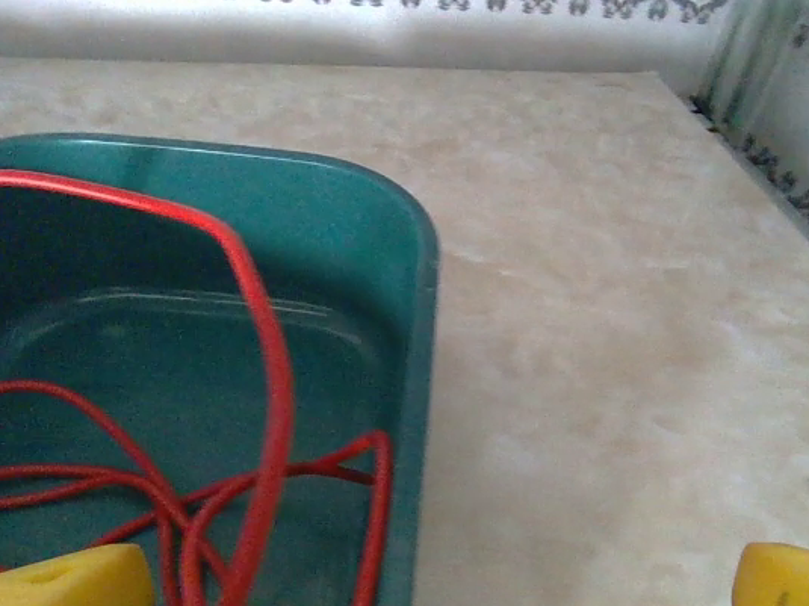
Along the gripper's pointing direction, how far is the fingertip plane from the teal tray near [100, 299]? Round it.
Close to 6 in.
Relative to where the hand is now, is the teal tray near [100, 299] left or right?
It's left for the teal tray near [100, 299].
